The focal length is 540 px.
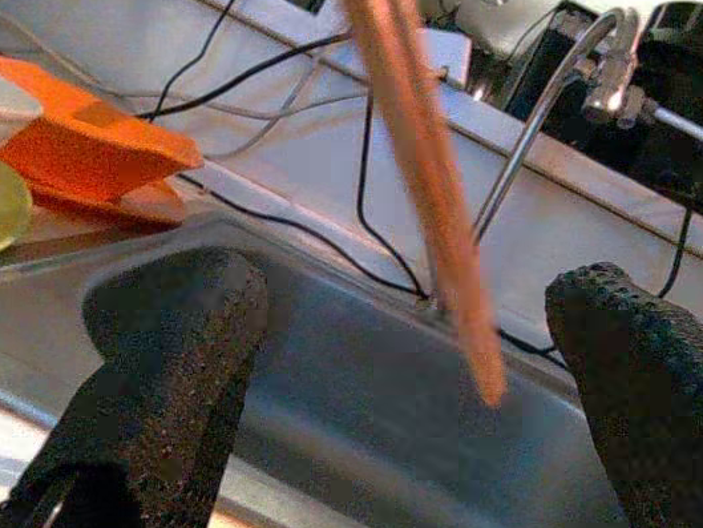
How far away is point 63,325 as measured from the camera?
230mm

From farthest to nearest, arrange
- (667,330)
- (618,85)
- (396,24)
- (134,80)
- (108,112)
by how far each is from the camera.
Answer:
1. (134,80)
2. (108,112)
3. (618,85)
4. (396,24)
5. (667,330)

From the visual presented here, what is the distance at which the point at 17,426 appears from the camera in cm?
16.7

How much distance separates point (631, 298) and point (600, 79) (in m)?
0.345

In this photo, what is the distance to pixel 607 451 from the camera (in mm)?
83

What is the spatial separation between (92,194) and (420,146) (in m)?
0.324

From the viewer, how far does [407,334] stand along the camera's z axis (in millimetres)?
549

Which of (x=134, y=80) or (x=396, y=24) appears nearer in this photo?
(x=396, y=24)

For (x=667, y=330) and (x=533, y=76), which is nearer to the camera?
(x=667, y=330)

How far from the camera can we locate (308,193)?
0.628 meters

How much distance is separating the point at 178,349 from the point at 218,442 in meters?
0.015

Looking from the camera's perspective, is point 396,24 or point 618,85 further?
point 618,85

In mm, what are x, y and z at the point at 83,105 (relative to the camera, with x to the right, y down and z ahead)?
(-234, -138, 469)

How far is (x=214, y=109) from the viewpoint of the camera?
0.609 metres

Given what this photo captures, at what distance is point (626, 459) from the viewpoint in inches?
3.04

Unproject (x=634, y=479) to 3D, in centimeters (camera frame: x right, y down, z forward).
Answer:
(4.0, 3.1, 7.5)

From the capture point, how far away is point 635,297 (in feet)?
0.265

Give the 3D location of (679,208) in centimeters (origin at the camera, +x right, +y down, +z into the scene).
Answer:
(36.6, -6.2, 57.6)

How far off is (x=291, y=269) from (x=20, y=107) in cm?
30.2

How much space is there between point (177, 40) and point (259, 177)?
0.582 feet

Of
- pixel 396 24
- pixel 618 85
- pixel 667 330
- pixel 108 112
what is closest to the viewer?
pixel 667 330

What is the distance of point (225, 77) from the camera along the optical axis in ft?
1.967
